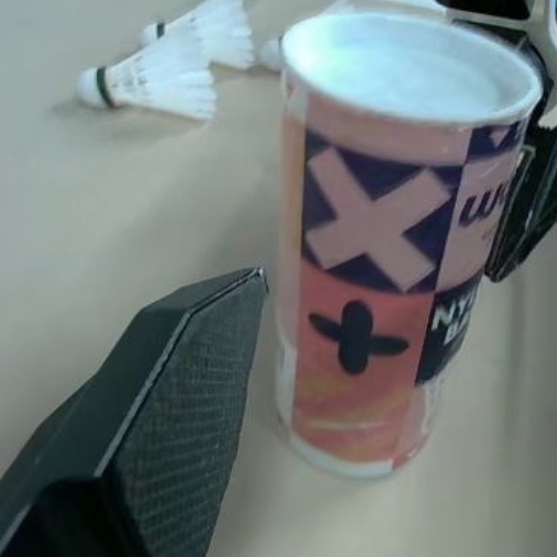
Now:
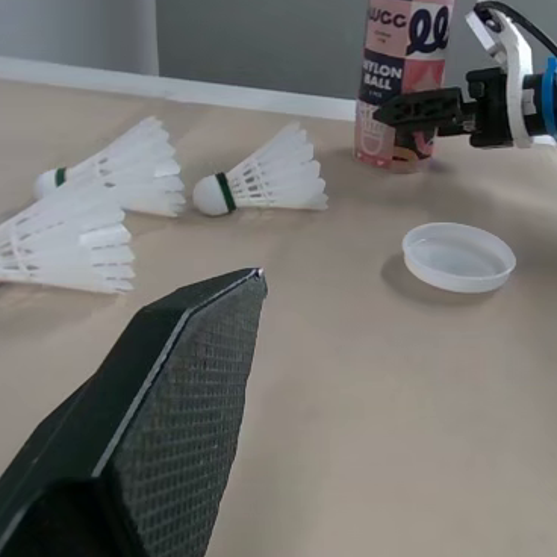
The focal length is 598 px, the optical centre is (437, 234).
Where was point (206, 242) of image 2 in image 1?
[269, 92]
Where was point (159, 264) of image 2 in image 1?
[233, 103]
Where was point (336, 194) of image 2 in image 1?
hidden
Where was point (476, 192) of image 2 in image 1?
hidden
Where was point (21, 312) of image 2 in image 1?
[138, 126]
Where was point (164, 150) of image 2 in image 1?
[239, 15]
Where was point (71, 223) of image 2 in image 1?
[172, 65]
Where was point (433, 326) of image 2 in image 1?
hidden
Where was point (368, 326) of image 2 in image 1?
hidden
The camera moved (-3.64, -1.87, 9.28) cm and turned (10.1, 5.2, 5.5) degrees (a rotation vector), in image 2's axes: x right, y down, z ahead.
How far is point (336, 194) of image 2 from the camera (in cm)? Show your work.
Match in image 1: hidden, so can't triangulate
Depth by eye ~ 43.0 cm
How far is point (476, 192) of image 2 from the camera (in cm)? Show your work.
Match in image 1: hidden, so can't triangulate
Depth by eye ~ 47.3 cm
